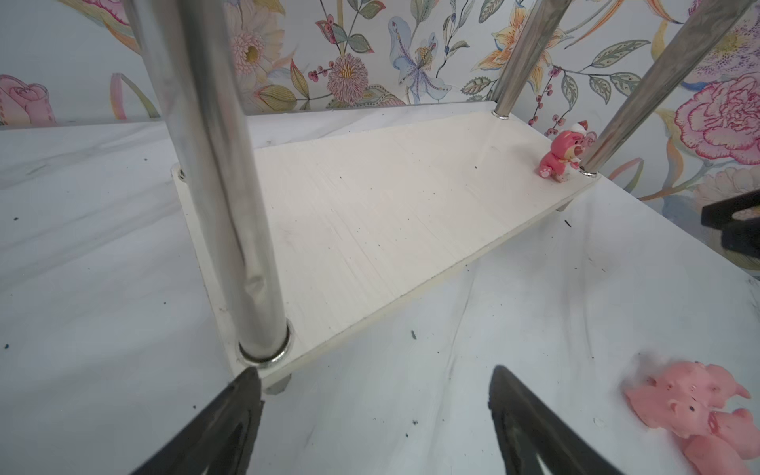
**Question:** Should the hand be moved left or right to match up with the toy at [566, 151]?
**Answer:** right

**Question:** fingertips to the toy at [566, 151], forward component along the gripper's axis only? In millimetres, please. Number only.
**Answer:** 265

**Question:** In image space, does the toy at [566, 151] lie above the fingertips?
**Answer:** yes

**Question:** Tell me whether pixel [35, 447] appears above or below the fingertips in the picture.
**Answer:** below

